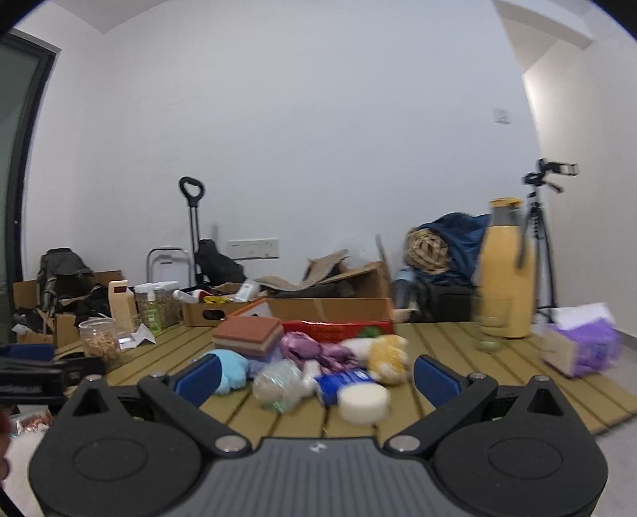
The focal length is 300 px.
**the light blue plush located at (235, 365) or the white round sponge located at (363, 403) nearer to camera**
The white round sponge.

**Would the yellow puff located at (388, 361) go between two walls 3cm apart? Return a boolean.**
False

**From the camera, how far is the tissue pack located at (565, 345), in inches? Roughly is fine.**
14in.

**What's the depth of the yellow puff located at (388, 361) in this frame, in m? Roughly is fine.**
0.41m.

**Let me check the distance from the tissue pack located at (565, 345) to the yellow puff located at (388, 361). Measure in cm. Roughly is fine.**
30cm.

